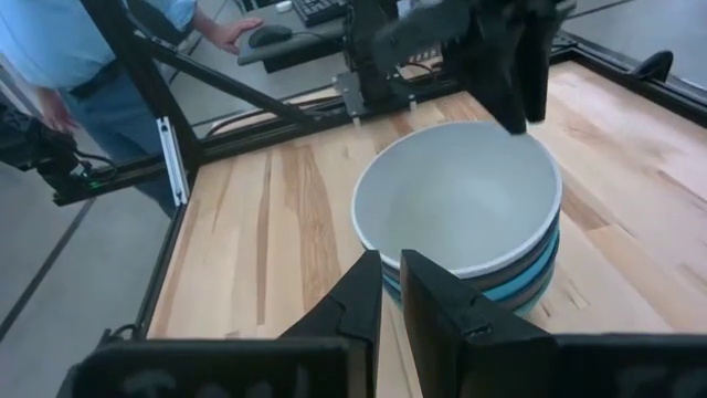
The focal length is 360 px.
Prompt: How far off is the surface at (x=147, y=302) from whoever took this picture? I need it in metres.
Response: 0.438 m.

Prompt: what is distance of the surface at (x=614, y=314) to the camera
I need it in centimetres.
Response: 30.9 cm.

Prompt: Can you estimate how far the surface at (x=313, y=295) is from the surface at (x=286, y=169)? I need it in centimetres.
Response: 26.3 cm.

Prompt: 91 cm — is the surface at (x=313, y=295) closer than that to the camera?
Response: Yes.

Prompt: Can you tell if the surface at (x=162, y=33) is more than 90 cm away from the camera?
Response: No.

